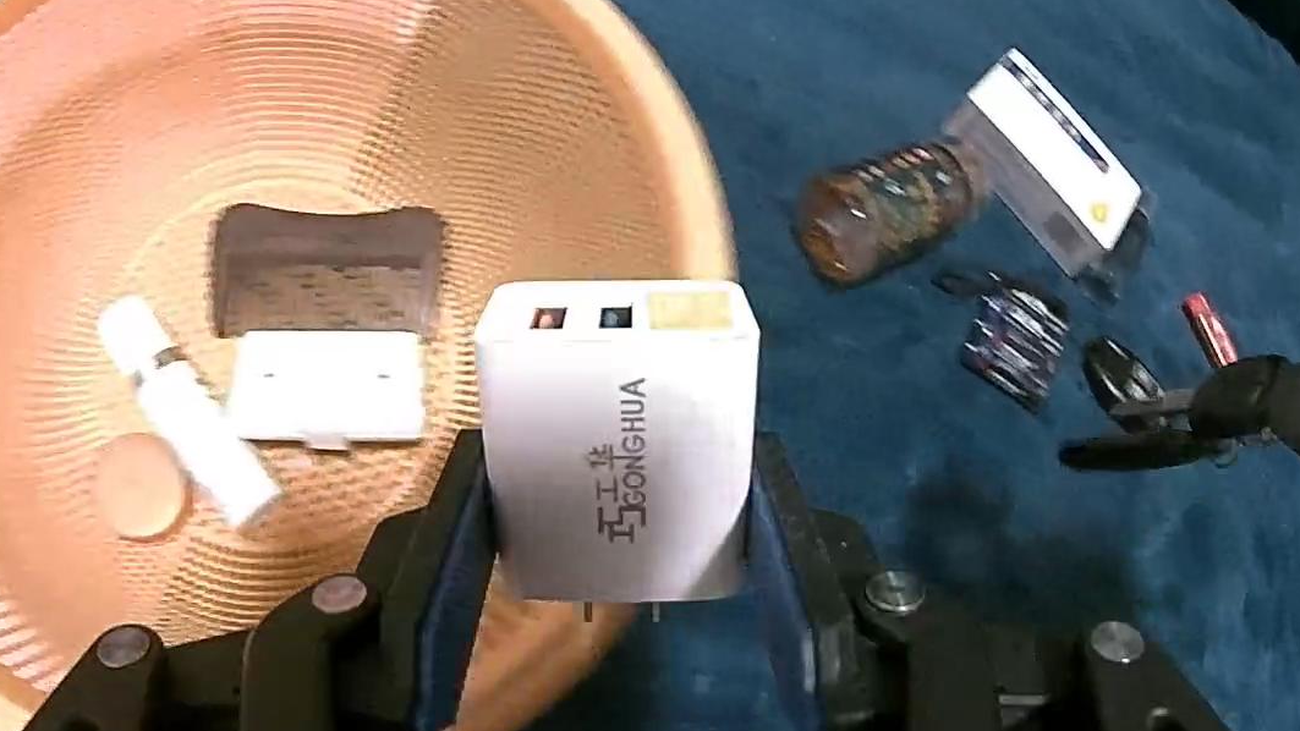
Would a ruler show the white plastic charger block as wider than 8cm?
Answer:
no
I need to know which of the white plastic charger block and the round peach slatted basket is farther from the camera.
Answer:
round peach slatted basket
